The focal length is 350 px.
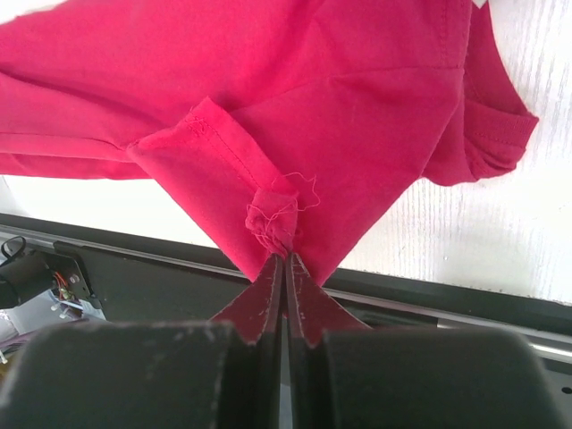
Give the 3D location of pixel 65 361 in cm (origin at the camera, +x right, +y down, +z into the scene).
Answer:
(-2.0, 1.3, 3.2)

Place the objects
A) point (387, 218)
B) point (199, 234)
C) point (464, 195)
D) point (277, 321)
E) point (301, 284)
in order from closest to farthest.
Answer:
point (277, 321)
point (301, 284)
point (464, 195)
point (387, 218)
point (199, 234)

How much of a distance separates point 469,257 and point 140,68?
0.940ft

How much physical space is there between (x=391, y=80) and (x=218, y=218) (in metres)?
0.117

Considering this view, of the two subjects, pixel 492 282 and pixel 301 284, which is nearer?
pixel 301 284

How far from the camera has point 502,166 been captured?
0.193 meters

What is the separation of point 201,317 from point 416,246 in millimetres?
273

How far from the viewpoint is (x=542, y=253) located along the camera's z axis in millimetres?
218

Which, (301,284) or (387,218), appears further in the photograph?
(387,218)

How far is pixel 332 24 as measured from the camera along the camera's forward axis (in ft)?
0.619

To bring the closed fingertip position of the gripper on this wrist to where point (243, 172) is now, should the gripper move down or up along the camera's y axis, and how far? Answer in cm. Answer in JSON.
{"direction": "up", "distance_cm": 4.3}

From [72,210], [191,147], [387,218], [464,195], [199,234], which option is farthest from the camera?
[72,210]

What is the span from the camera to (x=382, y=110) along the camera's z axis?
0.189m

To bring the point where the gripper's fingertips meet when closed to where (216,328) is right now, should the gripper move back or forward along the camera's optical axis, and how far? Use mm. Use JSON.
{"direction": "back", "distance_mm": 116}

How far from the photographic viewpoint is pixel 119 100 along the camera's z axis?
29.6 cm

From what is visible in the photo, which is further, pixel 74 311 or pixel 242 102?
pixel 74 311

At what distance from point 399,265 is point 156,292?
31.0cm

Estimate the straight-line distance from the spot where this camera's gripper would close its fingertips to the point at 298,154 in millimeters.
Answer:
75

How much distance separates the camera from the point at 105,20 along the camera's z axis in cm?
27.9

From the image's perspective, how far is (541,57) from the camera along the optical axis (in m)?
0.179

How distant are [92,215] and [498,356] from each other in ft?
1.611

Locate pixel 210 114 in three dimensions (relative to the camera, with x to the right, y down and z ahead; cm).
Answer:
(-4.3, -5.9, 19.8)

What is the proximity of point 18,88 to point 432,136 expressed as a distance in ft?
1.278

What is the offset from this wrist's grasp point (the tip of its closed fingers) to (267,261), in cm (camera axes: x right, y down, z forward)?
(-0.6, -0.2, -1.8)

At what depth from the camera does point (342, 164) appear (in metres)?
0.191

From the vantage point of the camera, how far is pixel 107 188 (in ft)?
1.315

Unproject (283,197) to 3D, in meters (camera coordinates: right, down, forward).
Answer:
(-0.001, -0.009, 0.149)
